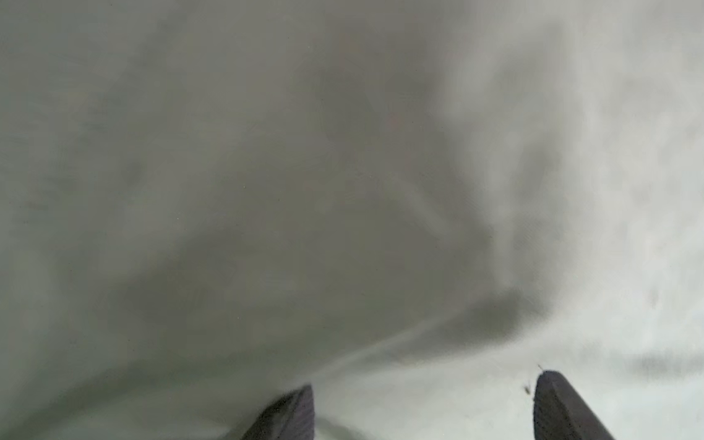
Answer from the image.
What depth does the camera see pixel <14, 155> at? roughly 3.1 inches
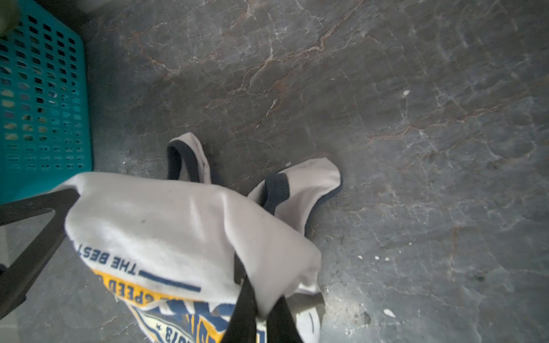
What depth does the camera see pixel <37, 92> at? roughly 9.0 inches
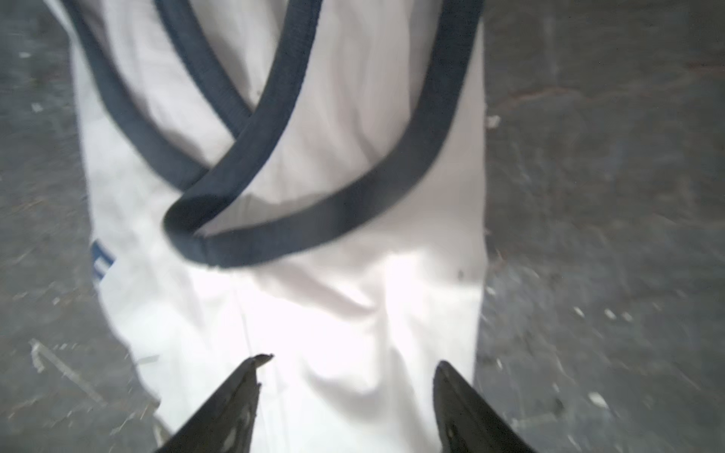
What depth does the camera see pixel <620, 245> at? roughly 4.5 inches
